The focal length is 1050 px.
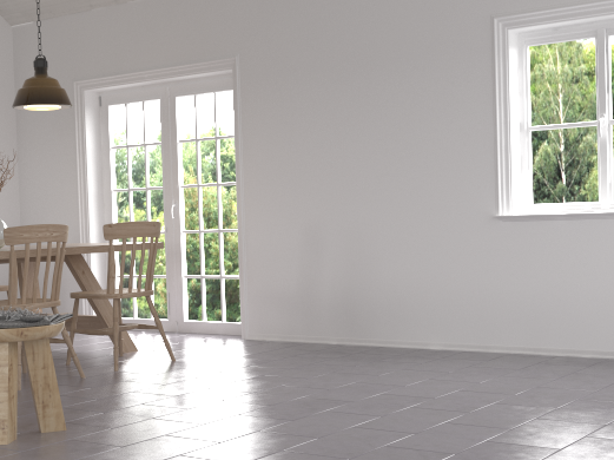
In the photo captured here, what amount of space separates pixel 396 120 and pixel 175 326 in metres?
2.64

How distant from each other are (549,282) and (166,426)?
285 centimetres

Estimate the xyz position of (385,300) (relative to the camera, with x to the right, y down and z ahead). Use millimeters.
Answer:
(529, 472, 7038)

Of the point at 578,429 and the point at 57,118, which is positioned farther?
the point at 57,118

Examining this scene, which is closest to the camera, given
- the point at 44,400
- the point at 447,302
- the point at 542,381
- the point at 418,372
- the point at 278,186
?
the point at 44,400

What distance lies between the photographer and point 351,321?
7196 millimetres

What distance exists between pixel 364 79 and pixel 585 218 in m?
1.78

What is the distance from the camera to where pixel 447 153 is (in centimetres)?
676

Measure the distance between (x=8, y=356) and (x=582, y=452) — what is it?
90.8 inches

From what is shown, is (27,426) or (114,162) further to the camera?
(114,162)

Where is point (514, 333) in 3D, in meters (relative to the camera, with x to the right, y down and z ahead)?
(1.29, 0.64, 6.53)

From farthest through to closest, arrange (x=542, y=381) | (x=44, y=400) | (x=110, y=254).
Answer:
(x=110, y=254)
(x=542, y=381)
(x=44, y=400)

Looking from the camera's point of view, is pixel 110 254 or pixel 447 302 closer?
pixel 110 254

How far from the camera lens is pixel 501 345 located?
21.6ft

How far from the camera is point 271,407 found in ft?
16.1

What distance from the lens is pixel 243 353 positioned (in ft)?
22.7

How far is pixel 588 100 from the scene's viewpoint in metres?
6.44

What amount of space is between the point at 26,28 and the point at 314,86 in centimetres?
306

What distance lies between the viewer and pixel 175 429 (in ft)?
14.6

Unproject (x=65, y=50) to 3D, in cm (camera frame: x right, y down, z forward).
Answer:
(-202, -150, 871)

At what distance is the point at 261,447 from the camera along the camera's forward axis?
13.3ft

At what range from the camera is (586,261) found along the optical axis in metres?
6.26

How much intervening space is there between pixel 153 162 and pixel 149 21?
112 cm
